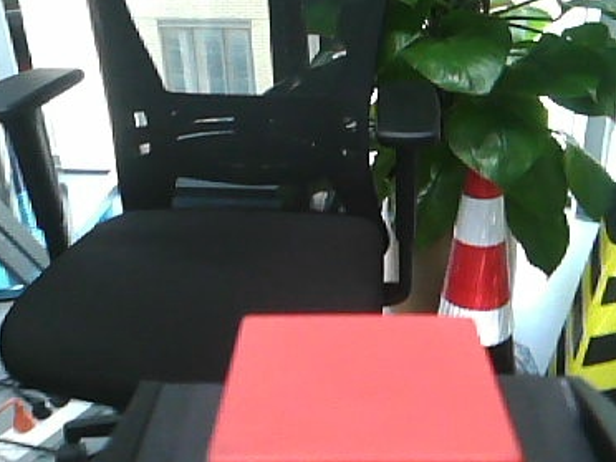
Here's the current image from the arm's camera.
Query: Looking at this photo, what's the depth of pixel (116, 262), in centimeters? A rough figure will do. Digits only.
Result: 129
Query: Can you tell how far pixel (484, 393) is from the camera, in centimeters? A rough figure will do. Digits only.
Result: 10
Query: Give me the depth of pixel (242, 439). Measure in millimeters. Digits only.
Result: 86
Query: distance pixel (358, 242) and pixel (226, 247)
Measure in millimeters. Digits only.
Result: 217
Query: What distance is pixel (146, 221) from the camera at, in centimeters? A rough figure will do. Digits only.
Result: 144
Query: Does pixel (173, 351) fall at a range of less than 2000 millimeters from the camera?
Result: Yes.
